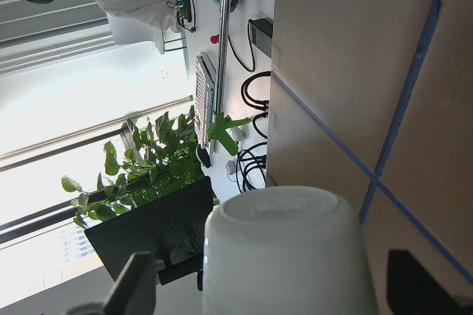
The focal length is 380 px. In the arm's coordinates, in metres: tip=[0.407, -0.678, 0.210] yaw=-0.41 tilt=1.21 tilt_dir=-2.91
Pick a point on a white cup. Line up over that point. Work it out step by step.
White cup: at (285, 257)
Where the gripper would land: right of the picture
Gap right in the picture ≈ 0.019 m, after correcting for the viewing angle (in raw pixels, the point is left of the landing spot)
Gap up in the picture ≈ 0.036 m
Picture right, in the arm's axes = (cos(yaw), sin(yaw)) = (cos(-0.41), sin(-0.41)) = (0.917, -0.399)
Picture up, in the arm's axes = (-sin(yaw), cos(yaw)) = (0.399, 0.917)
Move = gap right · picture right + gap up · picture up = 0.019 · (0.917, -0.399) + 0.036 · (0.399, 0.917) = (0.032, 0.025) m
New position = tip + move = (0.407, -0.678) + (0.032, 0.025) = (0.439, -0.653) m
Distance to move = √(0.032² + 0.025²) = 0.041 m
Lined up before moving (within 0.02 m)? 0.041 ≥ 0.02, so no
